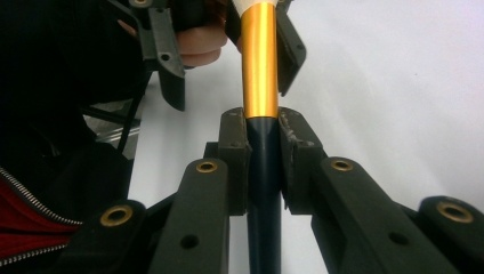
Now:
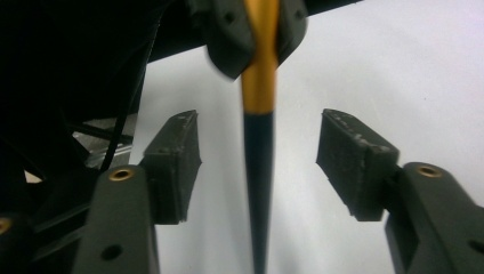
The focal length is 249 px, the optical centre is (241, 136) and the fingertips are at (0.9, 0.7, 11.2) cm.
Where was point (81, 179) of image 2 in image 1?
[95, 152]
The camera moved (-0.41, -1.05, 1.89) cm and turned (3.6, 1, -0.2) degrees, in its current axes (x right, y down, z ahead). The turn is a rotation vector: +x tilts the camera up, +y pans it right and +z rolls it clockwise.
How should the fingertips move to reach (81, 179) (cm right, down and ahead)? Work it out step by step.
Same point in image 1: (95, 152)
Lens distortion: small, but there's too little parallax to triangulate reliably
Depth by eye ≈ 28.8 cm
Right of the camera ≈ -18.7 cm
Down from the camera ≈ 5.0 cm
From the fingertips = (right, down, depth) - fingertips = (-18.7, 5.0, 28.8) - (0.9, 0.7, 11.2) = (-19.6, 4.3, 17.6) cm
If I closed now, would that point be between the fingertips? no
